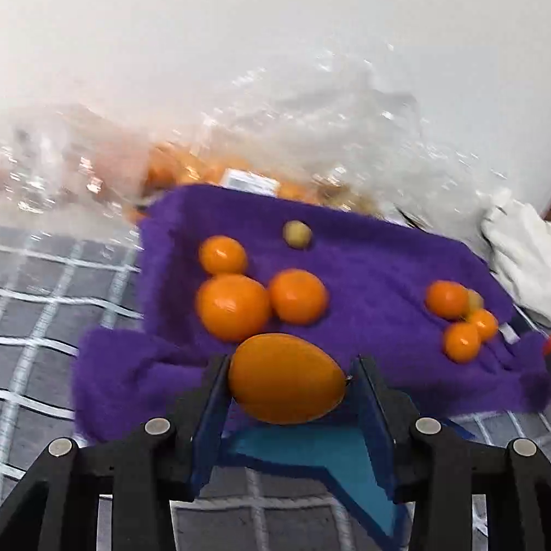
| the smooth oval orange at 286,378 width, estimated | 40 mm. |
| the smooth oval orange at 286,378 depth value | 104 mm. |
